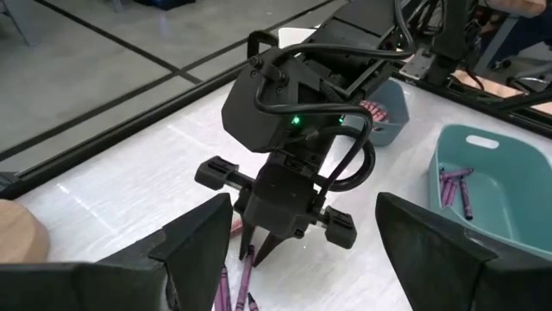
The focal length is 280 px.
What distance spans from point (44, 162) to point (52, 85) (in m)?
1.960

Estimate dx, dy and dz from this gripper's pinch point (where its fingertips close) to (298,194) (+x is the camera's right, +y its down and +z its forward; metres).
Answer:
(0.008, 0.013, 0.137)

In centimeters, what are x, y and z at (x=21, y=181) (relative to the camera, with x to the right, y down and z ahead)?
(-35.7, 3.3, 38.3)

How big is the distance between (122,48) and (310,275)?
2589 millimetres

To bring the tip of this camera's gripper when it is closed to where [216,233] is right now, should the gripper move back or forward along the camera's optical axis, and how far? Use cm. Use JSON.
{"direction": "back", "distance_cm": 2.2}

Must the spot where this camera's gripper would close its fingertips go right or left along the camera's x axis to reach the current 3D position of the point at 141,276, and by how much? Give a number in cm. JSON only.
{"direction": "left", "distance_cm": 3.5}

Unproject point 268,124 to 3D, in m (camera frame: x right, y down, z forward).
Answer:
(-0.007, -0.023, 0.198)

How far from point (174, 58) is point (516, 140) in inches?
90.05

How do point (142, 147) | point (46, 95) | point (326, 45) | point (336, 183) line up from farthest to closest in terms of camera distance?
point (46, 95), point (142, 147), point (336, 183), point (326, 45)

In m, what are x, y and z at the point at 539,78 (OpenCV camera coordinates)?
(2.163, -0.660, 2.297)

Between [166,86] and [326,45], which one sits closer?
[326,45]

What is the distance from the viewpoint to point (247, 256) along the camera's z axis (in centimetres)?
34.0

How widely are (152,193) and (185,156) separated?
0.272 feet

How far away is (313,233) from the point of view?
38.2 cm

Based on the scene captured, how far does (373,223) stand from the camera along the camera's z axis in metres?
0.401

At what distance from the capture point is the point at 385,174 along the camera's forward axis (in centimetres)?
47.3

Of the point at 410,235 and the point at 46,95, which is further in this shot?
the point at 46,95

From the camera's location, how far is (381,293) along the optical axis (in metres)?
0.333

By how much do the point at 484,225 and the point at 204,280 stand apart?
18.45 inches

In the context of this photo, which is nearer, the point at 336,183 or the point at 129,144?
the point at 336,183

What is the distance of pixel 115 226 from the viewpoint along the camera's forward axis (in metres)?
0.362

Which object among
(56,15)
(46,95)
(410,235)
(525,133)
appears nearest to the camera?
(410,235)

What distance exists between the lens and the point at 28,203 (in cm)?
37.8

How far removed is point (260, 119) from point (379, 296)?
0.267 m

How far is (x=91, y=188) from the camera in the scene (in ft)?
1.320

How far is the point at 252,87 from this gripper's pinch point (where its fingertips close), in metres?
0.120

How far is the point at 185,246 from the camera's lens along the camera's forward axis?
0.068m
